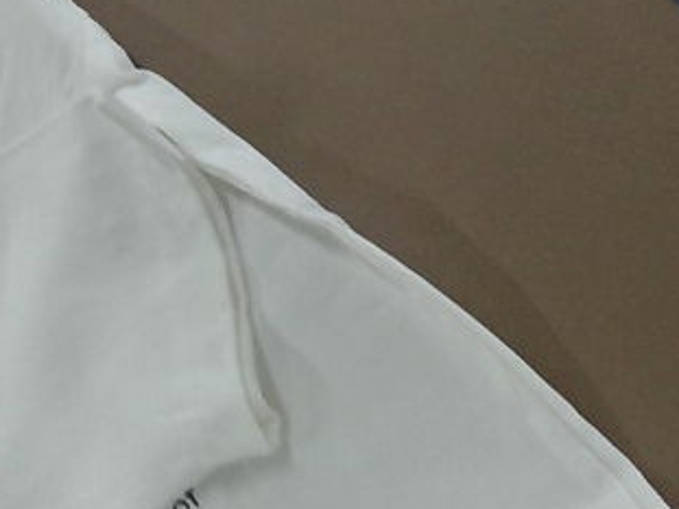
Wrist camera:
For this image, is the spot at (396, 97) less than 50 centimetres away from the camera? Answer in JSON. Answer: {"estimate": true}
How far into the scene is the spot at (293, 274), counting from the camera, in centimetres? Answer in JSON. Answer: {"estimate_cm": 31.8}
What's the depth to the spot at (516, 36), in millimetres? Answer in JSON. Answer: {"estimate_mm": 291}
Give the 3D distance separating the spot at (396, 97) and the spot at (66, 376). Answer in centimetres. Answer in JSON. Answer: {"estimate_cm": 14.6}
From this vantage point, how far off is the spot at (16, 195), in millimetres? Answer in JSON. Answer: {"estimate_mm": 353}
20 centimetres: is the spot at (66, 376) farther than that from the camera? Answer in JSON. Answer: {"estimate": true}
